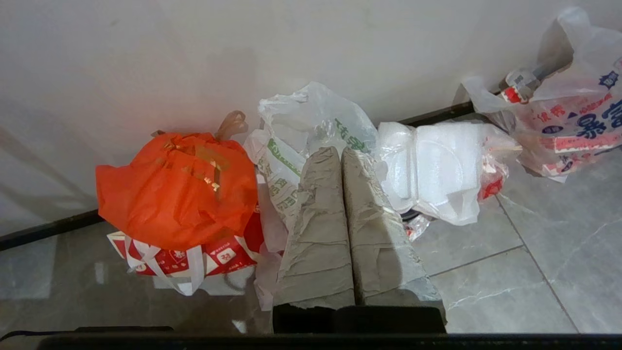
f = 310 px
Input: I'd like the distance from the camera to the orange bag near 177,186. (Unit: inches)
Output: The orange bag near 177,186 lies at roughly 18.8 inches from the camera.
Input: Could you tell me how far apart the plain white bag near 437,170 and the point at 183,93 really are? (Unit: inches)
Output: The distance from the plain white bag near 437,170 to the point at 183,93 is 19.6 inches.
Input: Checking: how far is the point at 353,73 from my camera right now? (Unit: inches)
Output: The range from the camera to the point at 353,73 is 23.5 inches.
